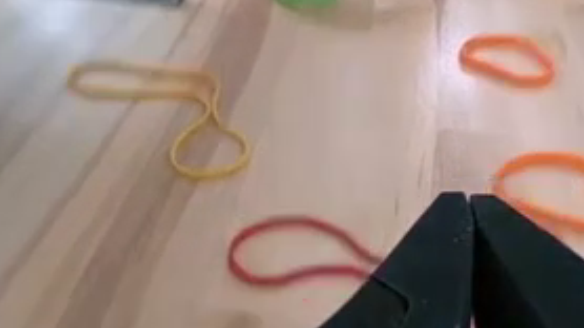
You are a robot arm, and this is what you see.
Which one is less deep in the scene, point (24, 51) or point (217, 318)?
point (217, 318)
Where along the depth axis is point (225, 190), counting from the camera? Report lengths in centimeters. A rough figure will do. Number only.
32
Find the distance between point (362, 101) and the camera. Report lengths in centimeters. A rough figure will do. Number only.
39
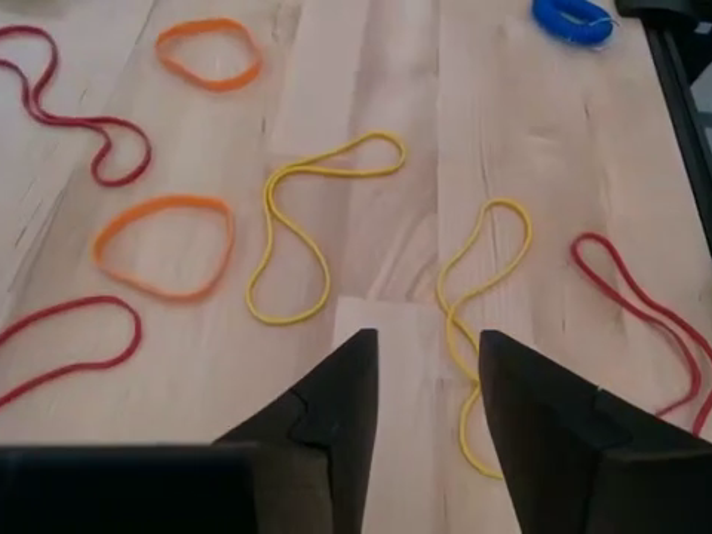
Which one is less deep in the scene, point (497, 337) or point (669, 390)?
point (497, 337)
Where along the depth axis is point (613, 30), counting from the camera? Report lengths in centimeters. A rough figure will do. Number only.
32
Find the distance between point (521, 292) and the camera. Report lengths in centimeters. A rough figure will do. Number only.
23
